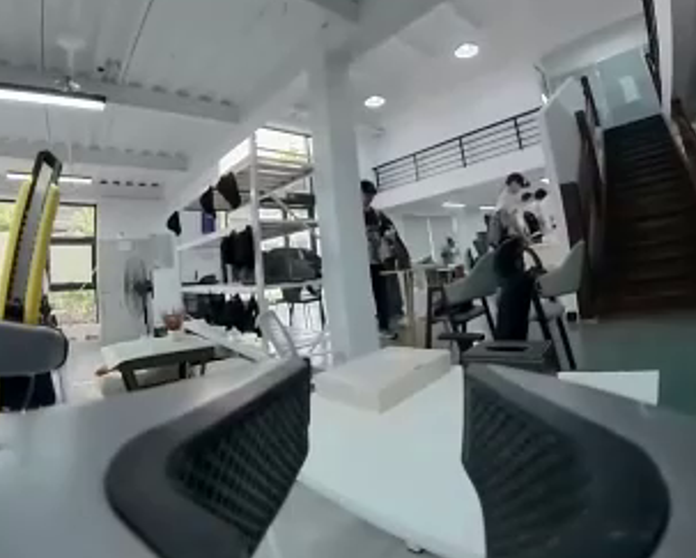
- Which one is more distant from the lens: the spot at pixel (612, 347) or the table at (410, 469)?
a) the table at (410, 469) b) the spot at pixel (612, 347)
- b)
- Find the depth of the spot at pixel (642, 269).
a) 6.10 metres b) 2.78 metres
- b)
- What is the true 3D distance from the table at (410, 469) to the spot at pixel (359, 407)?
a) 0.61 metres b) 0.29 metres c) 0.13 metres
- b)
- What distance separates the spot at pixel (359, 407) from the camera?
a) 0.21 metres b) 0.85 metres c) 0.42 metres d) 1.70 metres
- b)
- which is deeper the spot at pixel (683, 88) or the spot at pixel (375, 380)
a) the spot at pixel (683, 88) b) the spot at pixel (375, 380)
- a)
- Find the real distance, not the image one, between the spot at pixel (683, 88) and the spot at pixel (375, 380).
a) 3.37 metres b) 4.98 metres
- b)
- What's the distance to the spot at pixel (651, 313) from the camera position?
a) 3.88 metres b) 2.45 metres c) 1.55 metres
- b)
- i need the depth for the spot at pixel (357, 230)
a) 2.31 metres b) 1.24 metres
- a)
